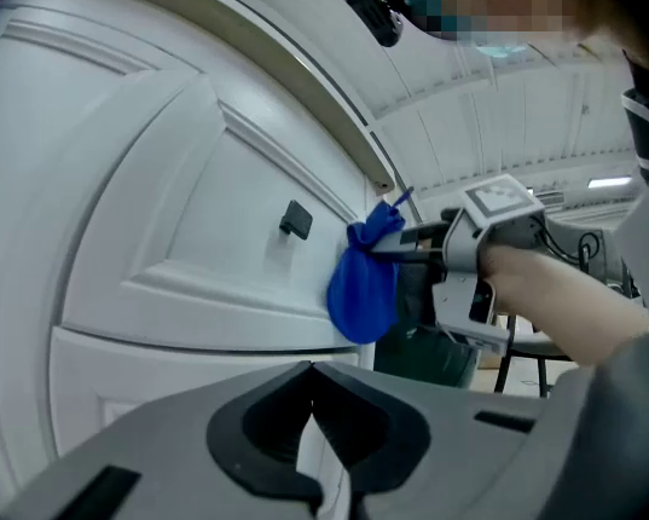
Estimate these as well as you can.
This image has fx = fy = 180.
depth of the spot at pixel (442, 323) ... 12.7 centimetres
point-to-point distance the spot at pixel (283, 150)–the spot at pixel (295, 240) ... 9.6 centimetres
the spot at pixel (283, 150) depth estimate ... 17.5 centimetres
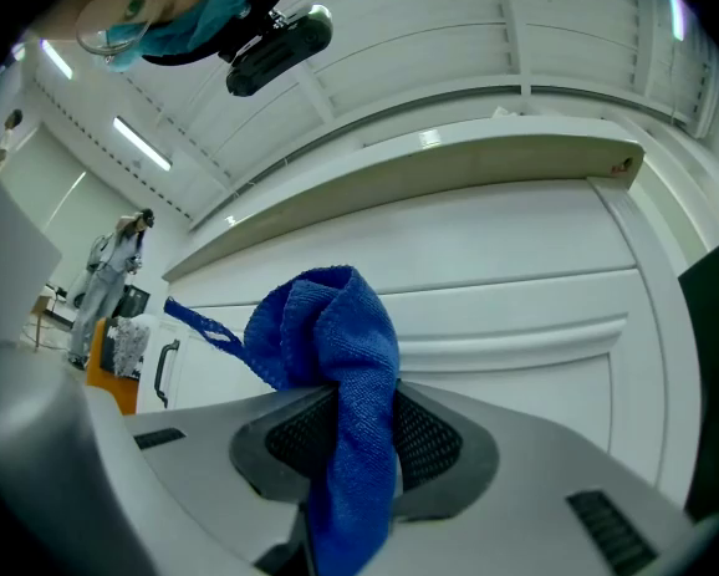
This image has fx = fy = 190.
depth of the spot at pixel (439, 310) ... 10.8 centimetres
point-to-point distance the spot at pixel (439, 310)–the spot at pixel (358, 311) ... 5.0 centimetres
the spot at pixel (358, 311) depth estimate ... 9.6 centimetres
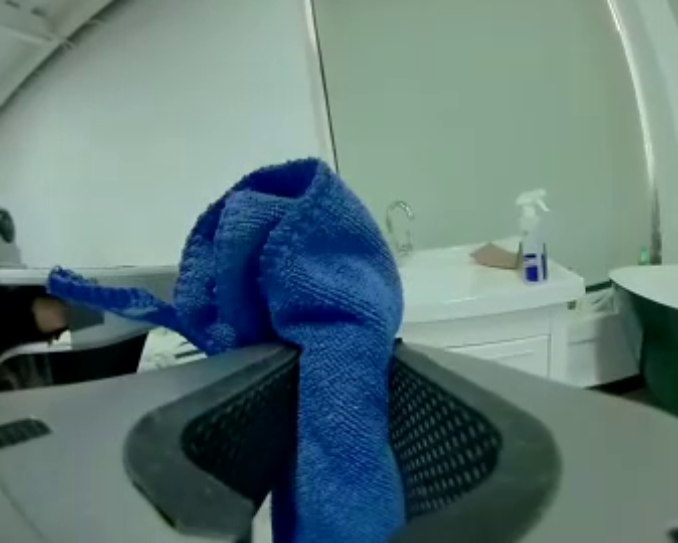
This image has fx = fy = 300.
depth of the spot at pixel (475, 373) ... 8.4 centimetres
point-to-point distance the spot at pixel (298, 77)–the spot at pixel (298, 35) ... 22.6 centimetres
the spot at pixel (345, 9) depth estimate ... 118.5 centimetres
